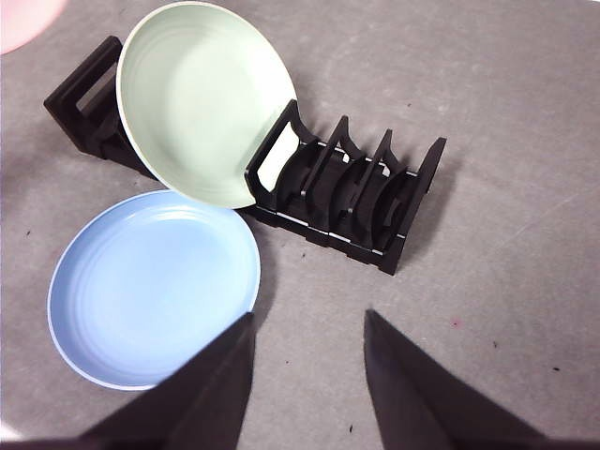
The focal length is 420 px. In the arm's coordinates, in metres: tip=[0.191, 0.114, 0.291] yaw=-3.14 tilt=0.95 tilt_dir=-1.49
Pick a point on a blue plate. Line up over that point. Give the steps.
Blue plate: pixel (154, 285)
Where the gripper would land: (341, 439)
Error right in the picture ≈ -0.179 m
Error up in the picture ≈ 0.133 m
Picture right, in the arm's axes = (cos(yaw), sin(yaw)) = (cos(-3.14), sin(-3.14)) = (-1.000, -0.002)
Picture up, in the arm's axes = (-sin(yaw), cos(yaw)) = (0.002, -1.000)
Move = error right * picture right + error up * picture up = -0.179 * (-1.000, -0.002) + 0.133 * (0.002, -1.000) = (0.179, -0.133) m
Goal = tip + move = (0.191, 0.114) + (0.179, -0.133) = (0.370, -0.019) m
Length of the move = sqrt(0.179^2 + (-0.133)^2) = 0.223 m
Lined up to begin with (within 0.02 m)? 0.223 >= 0.02, so no
